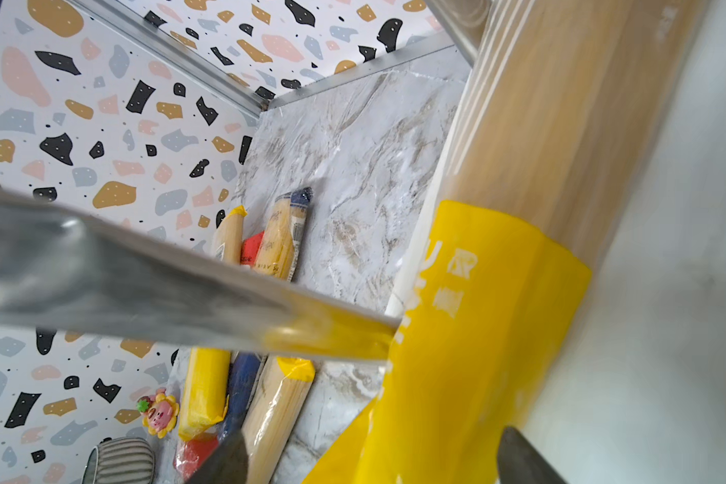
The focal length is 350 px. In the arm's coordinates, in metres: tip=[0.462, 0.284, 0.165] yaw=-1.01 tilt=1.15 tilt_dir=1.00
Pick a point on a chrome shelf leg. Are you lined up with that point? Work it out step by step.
Chrome shelf leg: pixel (127, 286)
Spot straight below the gripper: (430, 447)
Gap right in the image ≈ -0.040 m
Gap up in the image ≈ 0.038 m
Image right, in the arm's axes = (cos(yaw), sin(yaw)) = (cos(-1.01), sin(-1.01)) = (0.532, -0.847)
Image up, in the arm's axes = (-sin(yaw), cos(yaw)) = (0.847, 0.532)
Move = gap right × image right + gap up × image up = -0.040 × (0.532, -0.847) + 0.038 × (0.847, 0.532) = (0.011, 0.054) m
Goal = tip + move = (0.462, 0.284) + (0.011, 0.054) = (0.473, 0.338) m
Length of the move = √(0.011² + 0.054²) = 0.055 m
Lined up (within 0.02 m)? 0.055 ≥ 0.02, so no
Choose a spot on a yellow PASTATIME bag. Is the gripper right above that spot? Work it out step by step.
Yellow PASTATIME bag: pixel (463, 371)
Spot straight below the gripper: (430, 447)
Gap right in the image ≈ 0.013 m
Gap up in the image ≈ 0.021 m
Image right, in the arm's axes = (cos(yaw), sin(yaw)) = (cos(-1.01), sin(-1.01)) = (0.532, -0.847)
Image up, in the arm's axes = (-sin(yaw), cos(yaw)) = (0.847, 0.532)
Move = gap right × image right + gap up × image up = 0.013 × (0.532, -0.847) + 0.021 × (0.847, 0.532) = (0.025, 0.000) m
Goal = tip + move = (0.462, 0.284) + (0.025, 0.000) = (0.487, 0.284) m
Length of the move = √(0.025² + 0.000²) = 0.025 m
Lined up (within 0.02 m)? 0.025 ≥ 0.02, so no
